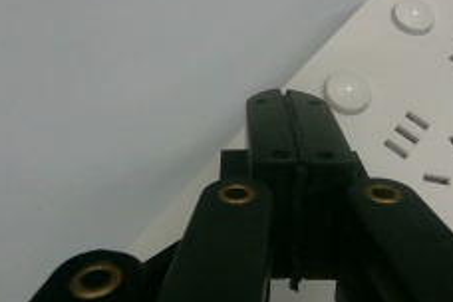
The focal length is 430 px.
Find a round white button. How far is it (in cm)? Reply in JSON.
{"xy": [412, 10], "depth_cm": 15.1}
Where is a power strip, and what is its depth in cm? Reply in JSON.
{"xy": [436, 70], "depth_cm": 14.3}
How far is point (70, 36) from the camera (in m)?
0.178
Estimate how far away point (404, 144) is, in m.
0.130
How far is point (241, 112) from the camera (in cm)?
16.7
